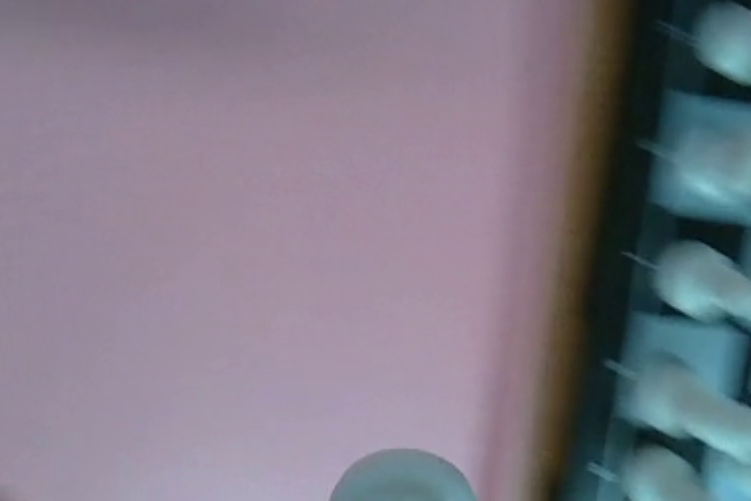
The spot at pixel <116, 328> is 0.0 cm above the table.
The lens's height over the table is 22.1 cm.
